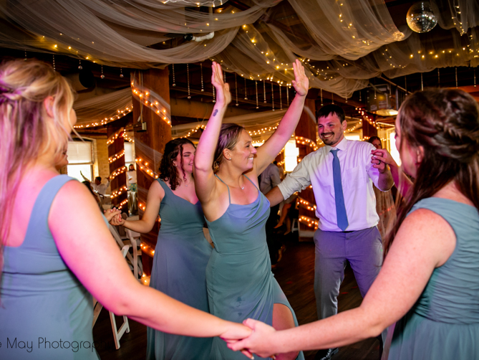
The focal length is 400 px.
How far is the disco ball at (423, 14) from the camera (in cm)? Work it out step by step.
Edge pixels: (421, 1), (421, 32)
Physical span ≈ 28.2 cm
Span in the image = 32 - 1 = 31 px
Depth = focal length · physical span / span in the image = 400 · 28.2 / 31 = 363.9 cm
